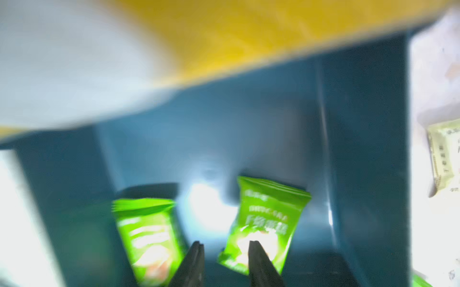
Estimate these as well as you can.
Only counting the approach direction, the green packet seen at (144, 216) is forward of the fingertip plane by 3.9 cm.
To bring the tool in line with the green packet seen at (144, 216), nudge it left.
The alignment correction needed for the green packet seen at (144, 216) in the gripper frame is 7.7 cm left and 2.3 cm down.
